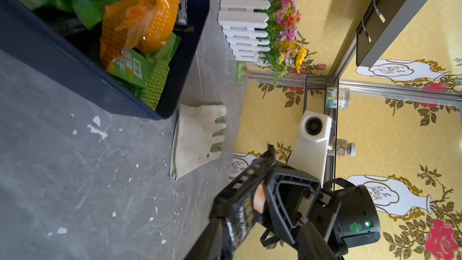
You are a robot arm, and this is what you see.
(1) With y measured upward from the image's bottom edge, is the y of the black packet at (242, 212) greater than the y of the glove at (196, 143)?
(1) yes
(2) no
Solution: 2
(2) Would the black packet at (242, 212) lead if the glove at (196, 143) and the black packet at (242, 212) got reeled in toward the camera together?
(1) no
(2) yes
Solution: 2
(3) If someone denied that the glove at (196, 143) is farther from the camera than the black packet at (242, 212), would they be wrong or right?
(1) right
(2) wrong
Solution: 2
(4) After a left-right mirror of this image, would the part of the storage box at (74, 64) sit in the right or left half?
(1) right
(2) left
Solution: 1
